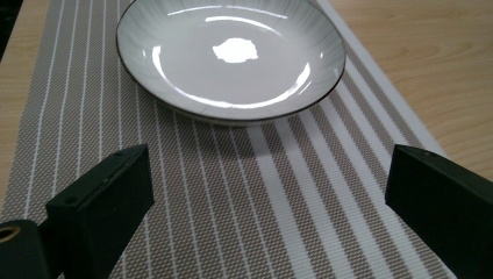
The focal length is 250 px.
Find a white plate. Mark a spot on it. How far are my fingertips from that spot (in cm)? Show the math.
Where the fingertips would meet: pixel (268, 156), depth ≈ 11.4 cm
White plate: pixel (231, 57), depth ≈ 23.0 cm
Forward = object depth - fingertip depth = 23.0 - 11.4 = 11.6 cm
Right of the fingertips ≈ -2.3 cm
Down from the fingertips ≈ -8.2 cm
Straight-line distance = sqrt(forward^2 + right^2 + down^2) = sqrt(11.6^2 + (-2.3)^2 + (-8.2)^2) = 14.4 cm
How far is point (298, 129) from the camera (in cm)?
19.5
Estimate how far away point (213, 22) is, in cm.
24.7
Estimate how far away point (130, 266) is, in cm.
13.4
